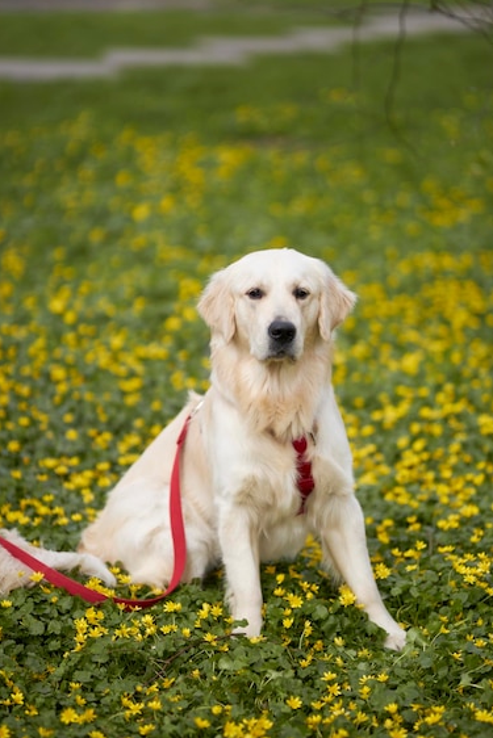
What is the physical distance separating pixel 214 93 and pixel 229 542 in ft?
39.5

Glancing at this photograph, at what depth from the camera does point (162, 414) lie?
19.9 feet

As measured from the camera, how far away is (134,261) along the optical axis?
8859mm

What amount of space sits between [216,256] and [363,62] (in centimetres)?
851

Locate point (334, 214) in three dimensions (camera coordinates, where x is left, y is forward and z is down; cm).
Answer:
(-92, 1006, -161)

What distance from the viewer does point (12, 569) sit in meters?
3.72

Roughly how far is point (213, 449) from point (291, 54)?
15.5 metres

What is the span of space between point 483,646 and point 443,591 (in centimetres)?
44

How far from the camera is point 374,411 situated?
244 inches

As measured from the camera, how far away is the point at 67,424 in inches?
229

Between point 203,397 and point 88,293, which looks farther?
point 88,293

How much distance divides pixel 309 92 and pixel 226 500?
1204cm

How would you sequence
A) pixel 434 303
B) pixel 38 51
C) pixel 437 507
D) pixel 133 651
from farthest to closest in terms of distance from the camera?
pixel 38 51, pixel 434 303, pixel 437 507, pixel 133 651

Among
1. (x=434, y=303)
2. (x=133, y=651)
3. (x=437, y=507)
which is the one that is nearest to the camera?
(x=133, y=651)

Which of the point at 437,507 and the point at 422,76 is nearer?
the point at 437,507

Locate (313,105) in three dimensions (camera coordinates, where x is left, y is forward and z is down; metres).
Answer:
(-0.97, 13.90, -3.80)

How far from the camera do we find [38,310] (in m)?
7.67

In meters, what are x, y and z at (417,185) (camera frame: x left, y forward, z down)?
(-1.92, 10.79, -2.06)

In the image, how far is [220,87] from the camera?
49.8 ft

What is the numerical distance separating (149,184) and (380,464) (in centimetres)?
619

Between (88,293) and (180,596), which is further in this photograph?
(88,293)

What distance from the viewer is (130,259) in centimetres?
890

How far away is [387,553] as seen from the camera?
14.3 ft
